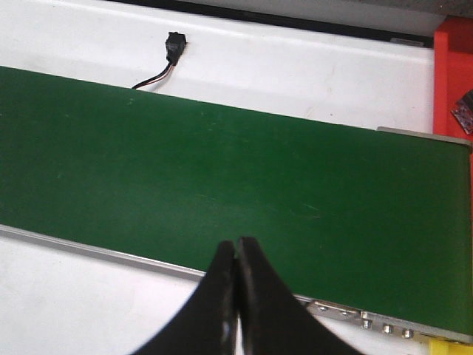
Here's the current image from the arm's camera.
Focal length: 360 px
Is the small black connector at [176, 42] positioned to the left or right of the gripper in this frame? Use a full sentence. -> To bring the tool in line with the small black connector at [176, 42], nudge it left.
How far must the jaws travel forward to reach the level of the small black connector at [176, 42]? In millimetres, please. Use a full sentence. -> The fingertips would draw even with the small black connector at [176, 42] after a forward move of 366 mm.
